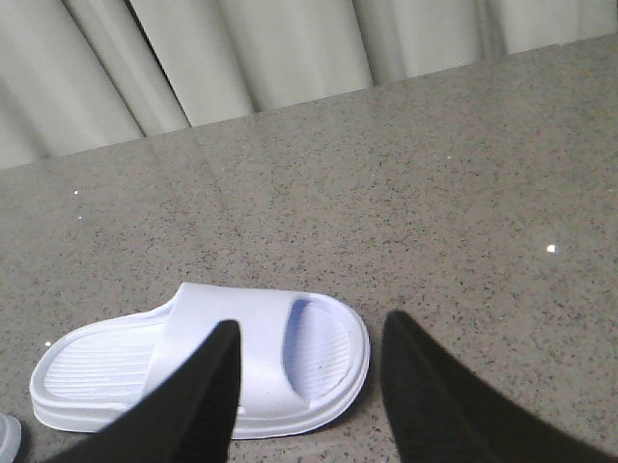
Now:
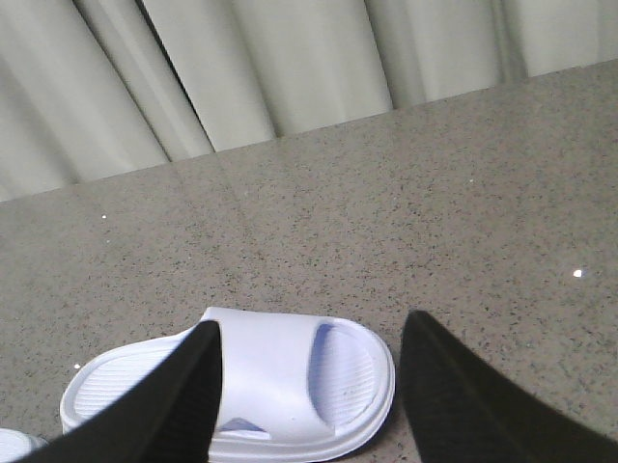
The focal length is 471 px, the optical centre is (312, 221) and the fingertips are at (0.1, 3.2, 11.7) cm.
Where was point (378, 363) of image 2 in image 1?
[354, 336]
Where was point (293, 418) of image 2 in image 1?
[267, 392]
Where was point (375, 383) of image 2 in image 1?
[350, 356]
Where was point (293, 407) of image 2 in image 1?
[268, 382]
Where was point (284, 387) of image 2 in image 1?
[259, 362]
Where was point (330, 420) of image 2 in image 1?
[305, 393]
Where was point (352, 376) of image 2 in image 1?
[328, 350]
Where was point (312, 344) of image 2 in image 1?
[288, 319]
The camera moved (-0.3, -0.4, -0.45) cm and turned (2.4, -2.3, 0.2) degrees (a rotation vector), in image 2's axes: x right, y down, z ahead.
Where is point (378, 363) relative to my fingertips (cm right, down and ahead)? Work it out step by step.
In image 1: (354, 336)
Lens distortion: small
Without the rotation = (354, 336) rotated by (-2.4, 2.3, -0.2) degrees = (374, 358)
Parallax in y = 358 - 363 = -5 px, too small to triangulate
Depth by eye ≈ 28.9 cm
Right of the camera = (x - centre x) × depth / focal length = (378 - 312) × 28.9 / 471 = 4.0 cm
Down from the camera = (y - centre y) × depth / focal length = (363 - 221) × 28.9 / 471 = 8.7 cm
From the fingertips = (right, down, depth) - fingertips = (4.0, 8.7, 28.9) - (0.1, 3.2, 11.7) = (3.9, 5.5, 17.2) cm
Would the fingertips close on that exact spot? no
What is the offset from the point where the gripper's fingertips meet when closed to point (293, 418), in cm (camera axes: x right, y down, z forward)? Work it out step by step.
In image 1: (267, 392)
Lens distortion: small
Without the rotation = (267, 392) rotated by (-2.4, 2.3, -0.2) degrees = (286, 414)
Parallax in x = 286 - 293 = -7 px, too small to triangulate
Depth by eye ≈ 26.5 cm
Right of the camera = (x - centre x) × depth / focal length = (293 - 312) × 26.5 / 471 = -1.1 cm
Down from the camera = (y - centre y) × depth / focal length = (418 - 221) × 26.5 / 471 = 11.1 cm
From the fingertips = (right, down, depth) - fingertips = (-1.1, 11.1, 26.5) - (0.1, 3.2, 11.7) = (-1.2, 7.9, 14.8) cm
Would the fingertips close on that exact spot? no
